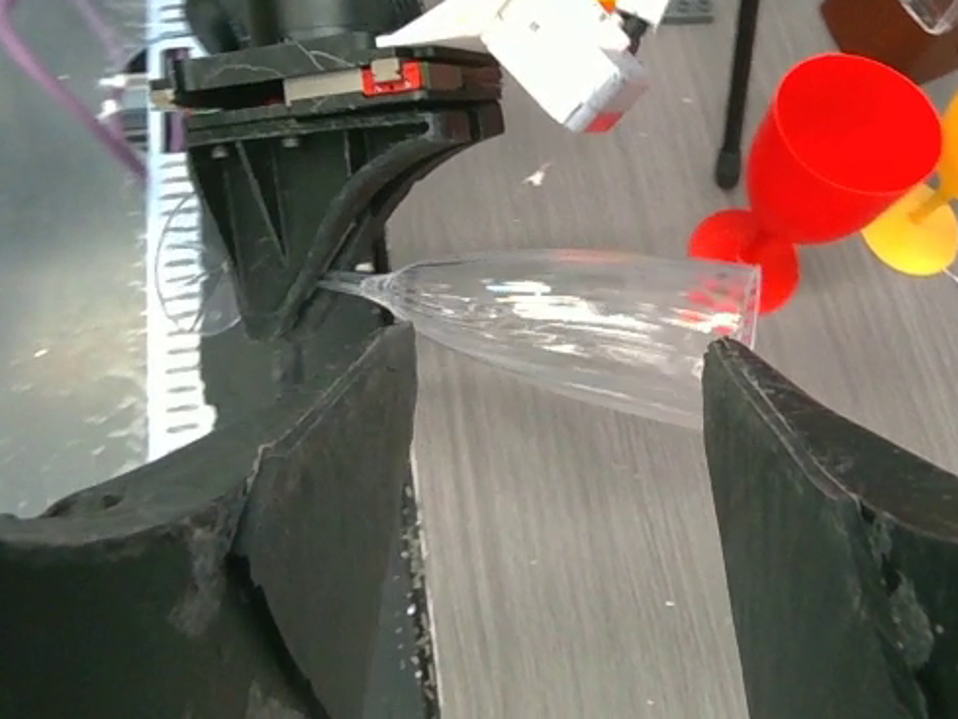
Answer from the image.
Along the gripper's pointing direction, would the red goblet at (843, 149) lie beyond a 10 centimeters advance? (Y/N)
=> Y
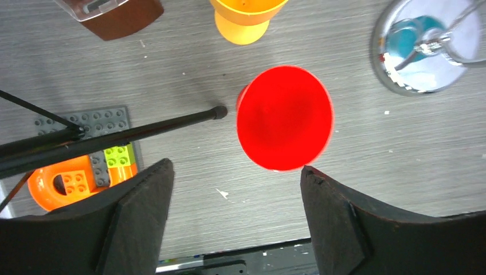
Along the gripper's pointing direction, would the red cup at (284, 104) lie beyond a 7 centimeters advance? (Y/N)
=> Y
